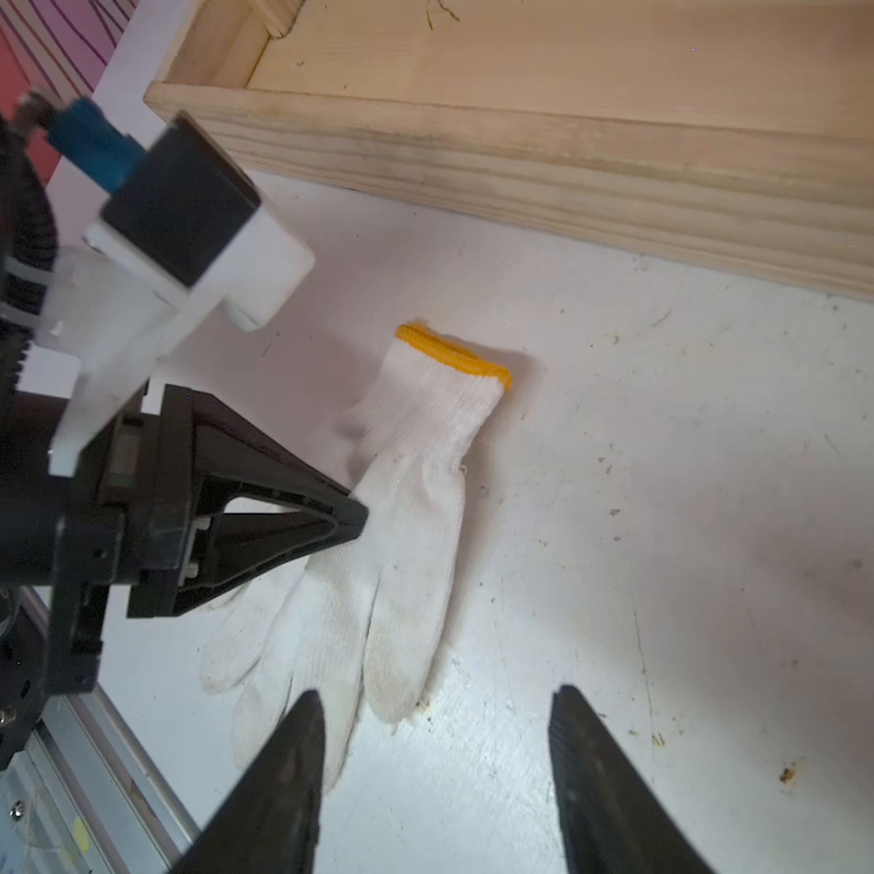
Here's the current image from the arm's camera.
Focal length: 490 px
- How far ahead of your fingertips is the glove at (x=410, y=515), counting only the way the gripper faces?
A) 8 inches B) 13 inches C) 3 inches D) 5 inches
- D
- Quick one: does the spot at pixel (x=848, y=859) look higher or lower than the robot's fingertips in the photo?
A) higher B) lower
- B
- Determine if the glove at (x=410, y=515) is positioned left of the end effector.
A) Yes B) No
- A
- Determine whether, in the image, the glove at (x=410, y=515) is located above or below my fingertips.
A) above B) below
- A
